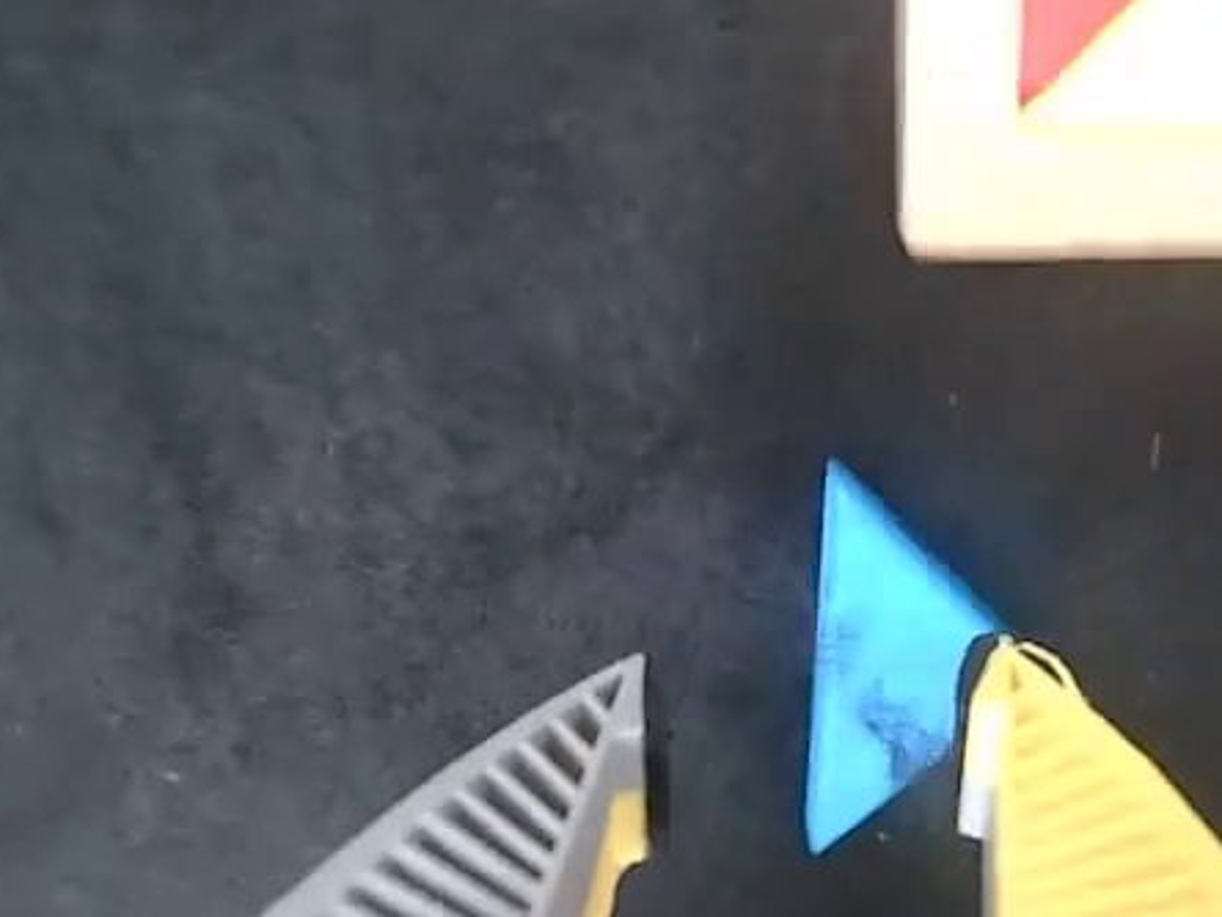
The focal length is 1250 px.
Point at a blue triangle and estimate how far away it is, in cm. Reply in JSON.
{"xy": [876, 634], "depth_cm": 14.6}
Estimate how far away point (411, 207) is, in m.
0.13
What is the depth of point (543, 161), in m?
0.13
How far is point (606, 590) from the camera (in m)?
0.15
